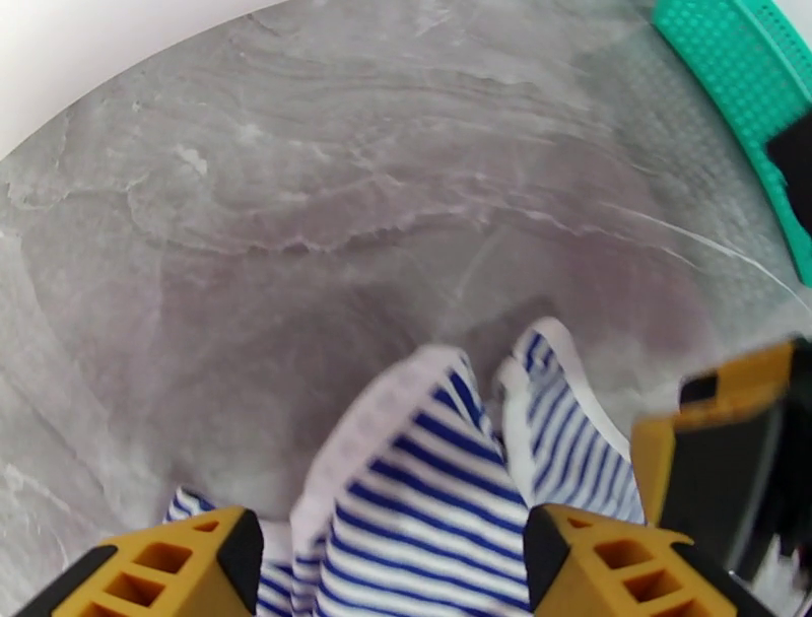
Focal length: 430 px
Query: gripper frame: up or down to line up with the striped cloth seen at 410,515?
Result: down
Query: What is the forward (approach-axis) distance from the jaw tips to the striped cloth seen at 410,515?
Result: 0.9 inches
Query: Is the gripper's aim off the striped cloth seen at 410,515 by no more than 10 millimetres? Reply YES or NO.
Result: NO
